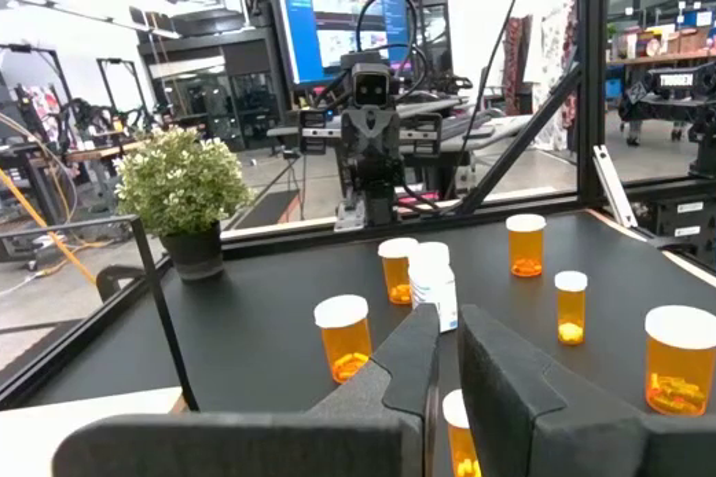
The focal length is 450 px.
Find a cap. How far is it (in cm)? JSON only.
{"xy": [341, 309], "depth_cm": 38.3}
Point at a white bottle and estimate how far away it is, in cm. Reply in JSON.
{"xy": [430, 274], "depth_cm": 43.1}
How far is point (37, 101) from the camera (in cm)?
434.5
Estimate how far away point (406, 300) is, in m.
0.520
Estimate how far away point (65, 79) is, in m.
4.605
